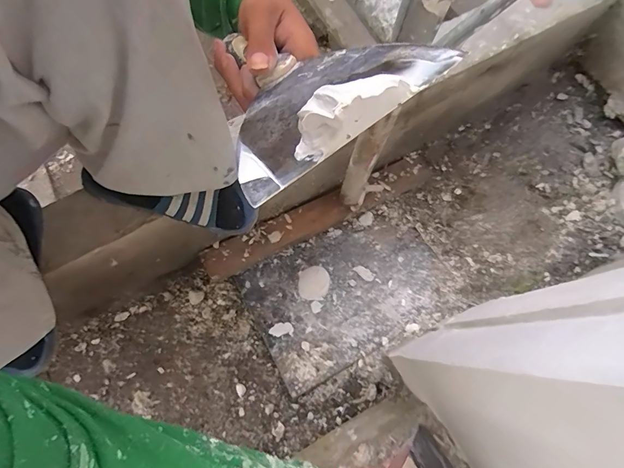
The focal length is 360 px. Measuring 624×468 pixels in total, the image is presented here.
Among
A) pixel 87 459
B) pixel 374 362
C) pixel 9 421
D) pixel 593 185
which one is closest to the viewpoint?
pixel 9 421

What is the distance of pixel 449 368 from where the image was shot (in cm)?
35.4

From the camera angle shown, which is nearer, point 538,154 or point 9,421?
point 9,421

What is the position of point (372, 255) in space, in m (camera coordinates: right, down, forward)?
(0.138, 0.048, 0.810)

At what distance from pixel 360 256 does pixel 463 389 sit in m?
0.470

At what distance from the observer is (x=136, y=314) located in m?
0.759

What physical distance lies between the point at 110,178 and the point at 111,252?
16.9 cm

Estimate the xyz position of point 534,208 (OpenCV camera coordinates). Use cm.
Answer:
(52.6, -6.0, 84.3)

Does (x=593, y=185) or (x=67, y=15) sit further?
(x=593, y=185)

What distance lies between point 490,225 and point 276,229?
0.500 meters

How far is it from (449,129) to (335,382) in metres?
0.645

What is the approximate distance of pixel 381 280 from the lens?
0.779 metres

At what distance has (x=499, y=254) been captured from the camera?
81.0cm

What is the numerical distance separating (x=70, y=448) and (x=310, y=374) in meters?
0.495

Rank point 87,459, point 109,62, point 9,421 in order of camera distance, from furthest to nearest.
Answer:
point 109,62 > point 87,459 > point 9,421

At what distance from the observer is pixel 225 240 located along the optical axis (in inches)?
30.12

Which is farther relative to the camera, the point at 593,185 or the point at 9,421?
the point at 593,185

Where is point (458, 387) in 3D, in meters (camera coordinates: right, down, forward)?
(0.148, 0.156, 0.362)

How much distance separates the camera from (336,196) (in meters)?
0.836

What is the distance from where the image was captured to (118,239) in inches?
22.13

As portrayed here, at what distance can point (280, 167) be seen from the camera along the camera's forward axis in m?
0.197

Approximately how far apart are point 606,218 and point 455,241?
1.070 feet

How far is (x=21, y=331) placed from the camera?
45.0 centimetres
